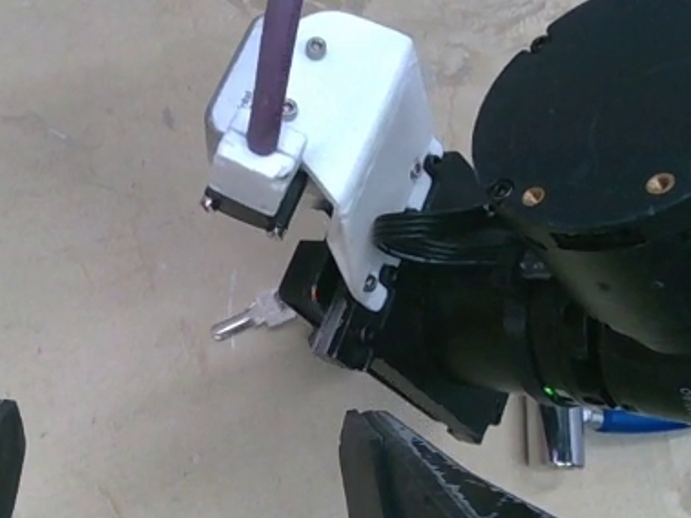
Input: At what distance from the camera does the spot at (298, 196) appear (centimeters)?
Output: 20.3 cm
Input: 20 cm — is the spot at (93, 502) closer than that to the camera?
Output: no
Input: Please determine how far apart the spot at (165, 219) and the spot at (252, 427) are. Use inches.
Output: 4.1 in
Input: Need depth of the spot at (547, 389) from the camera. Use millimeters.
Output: 233 mm
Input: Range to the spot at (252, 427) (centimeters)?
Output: 34.9 cm
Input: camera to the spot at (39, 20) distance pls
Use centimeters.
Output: 36.6 cm
